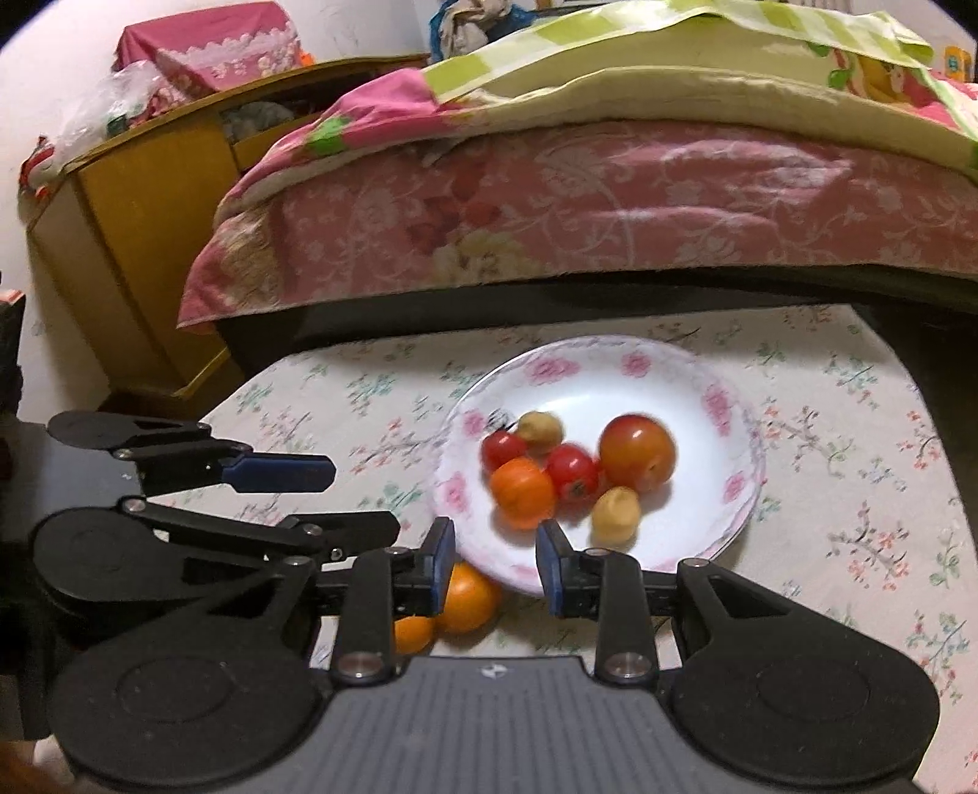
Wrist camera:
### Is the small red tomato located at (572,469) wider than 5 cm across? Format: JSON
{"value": false}

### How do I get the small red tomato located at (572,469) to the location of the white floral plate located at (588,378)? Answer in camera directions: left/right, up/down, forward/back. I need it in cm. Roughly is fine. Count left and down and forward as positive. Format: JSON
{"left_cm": -2, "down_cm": -5, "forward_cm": 7}

